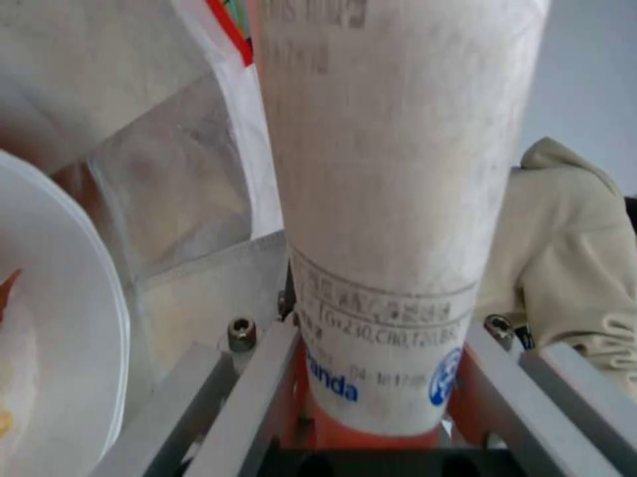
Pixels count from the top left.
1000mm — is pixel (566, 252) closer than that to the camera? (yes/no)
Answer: Yes
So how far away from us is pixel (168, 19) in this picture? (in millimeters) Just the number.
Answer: 192
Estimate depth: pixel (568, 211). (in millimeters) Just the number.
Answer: 713
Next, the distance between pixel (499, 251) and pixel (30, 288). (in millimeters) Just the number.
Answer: 809
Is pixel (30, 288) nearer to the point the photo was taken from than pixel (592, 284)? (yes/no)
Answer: Yes
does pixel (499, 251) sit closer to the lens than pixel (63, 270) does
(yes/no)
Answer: No
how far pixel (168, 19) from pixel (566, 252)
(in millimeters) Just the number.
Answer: 797
